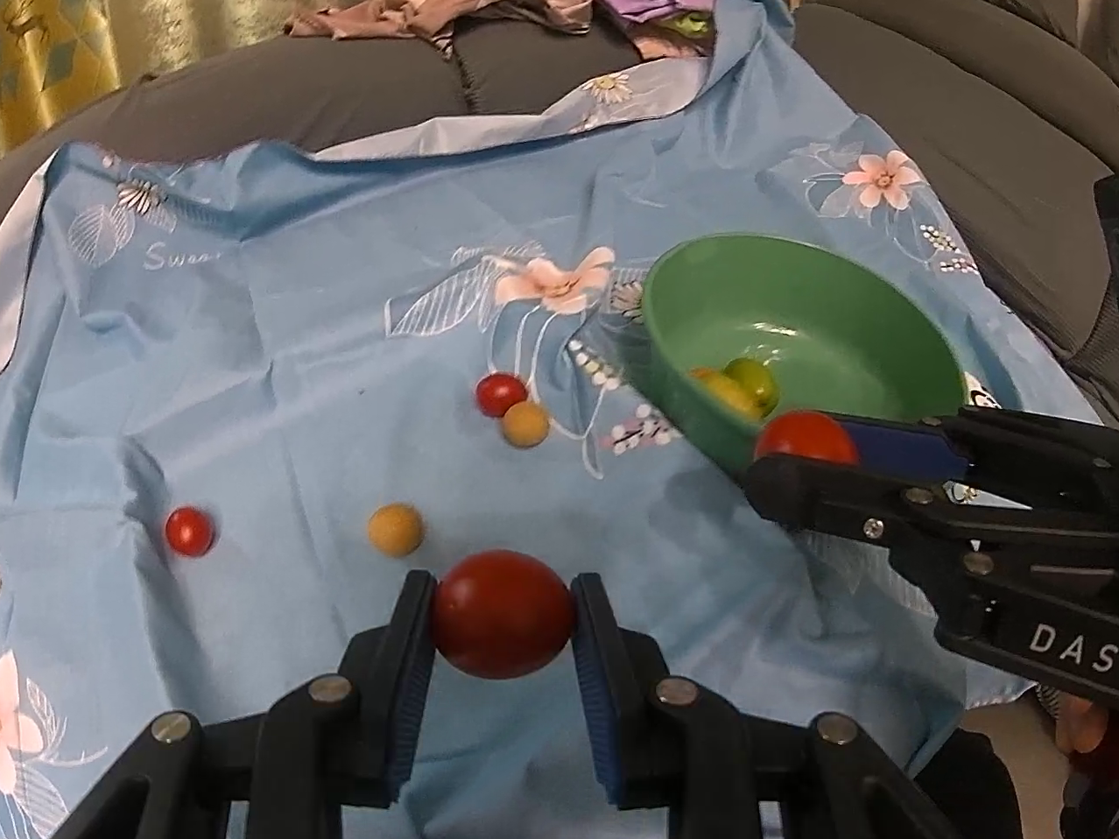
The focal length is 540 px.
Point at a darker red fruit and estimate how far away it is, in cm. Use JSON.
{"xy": [501, 609], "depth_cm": 10.1}
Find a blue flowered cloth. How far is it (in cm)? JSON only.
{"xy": [263, 337], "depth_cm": 34.7}
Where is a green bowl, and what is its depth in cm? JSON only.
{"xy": [841, 341], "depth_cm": 33.2}
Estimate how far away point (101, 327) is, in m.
0.377
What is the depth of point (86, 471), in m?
0.257
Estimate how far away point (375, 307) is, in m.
0.344
